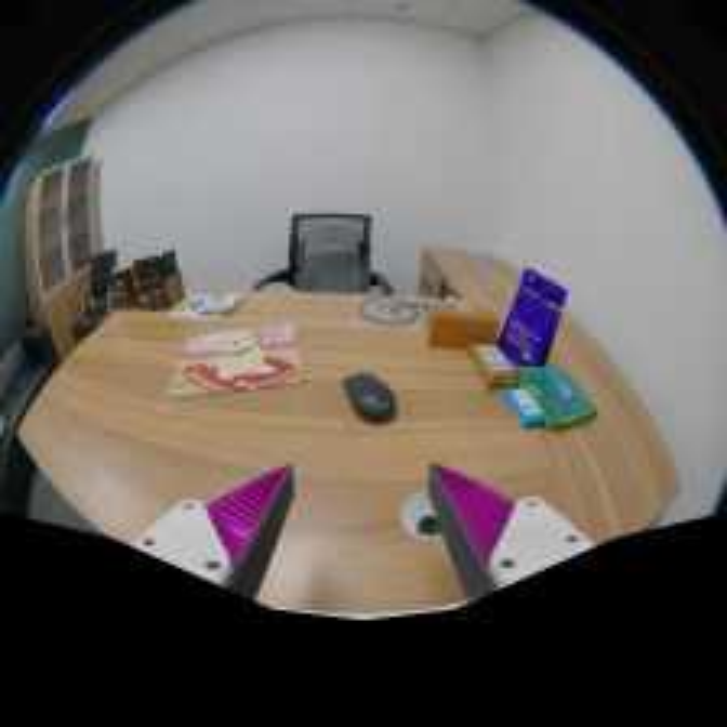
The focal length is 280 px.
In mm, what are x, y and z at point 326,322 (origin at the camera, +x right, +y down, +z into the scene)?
(-86, -90, 642)

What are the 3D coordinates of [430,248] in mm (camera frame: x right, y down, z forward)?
(339, -585, 1352)

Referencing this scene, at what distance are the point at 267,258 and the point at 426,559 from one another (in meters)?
1.95

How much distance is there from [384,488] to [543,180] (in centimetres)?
138.8

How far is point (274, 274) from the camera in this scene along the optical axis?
1314 millimetres

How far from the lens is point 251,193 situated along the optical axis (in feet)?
5.00

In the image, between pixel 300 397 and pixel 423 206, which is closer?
pixel 300 397

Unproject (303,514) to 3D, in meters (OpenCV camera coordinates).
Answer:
(-0.069, 0.173, 0.285)

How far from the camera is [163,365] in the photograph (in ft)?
1.56

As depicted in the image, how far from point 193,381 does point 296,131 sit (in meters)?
1.71

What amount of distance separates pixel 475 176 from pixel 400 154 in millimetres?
500

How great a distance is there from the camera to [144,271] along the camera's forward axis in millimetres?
603

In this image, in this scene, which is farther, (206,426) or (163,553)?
(206,426)

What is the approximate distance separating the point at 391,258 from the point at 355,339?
4.516 ft

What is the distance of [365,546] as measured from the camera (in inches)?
10.14

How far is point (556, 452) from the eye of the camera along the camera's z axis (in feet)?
1.19

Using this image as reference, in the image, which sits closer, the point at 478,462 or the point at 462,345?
the point at 478,462

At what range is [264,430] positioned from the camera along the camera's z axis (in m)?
0.38

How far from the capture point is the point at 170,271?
64.3 centimetres

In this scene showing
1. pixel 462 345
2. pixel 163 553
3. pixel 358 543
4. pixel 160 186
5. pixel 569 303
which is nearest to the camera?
pixel 163 553

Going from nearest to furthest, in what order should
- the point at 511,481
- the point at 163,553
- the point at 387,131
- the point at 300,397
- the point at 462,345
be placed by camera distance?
the point at 163,553, the point at 511,481, the point at 300,397, the point at 462,345, the point at 387,131

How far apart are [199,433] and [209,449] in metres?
0.04

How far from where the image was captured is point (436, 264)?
3.804 feet
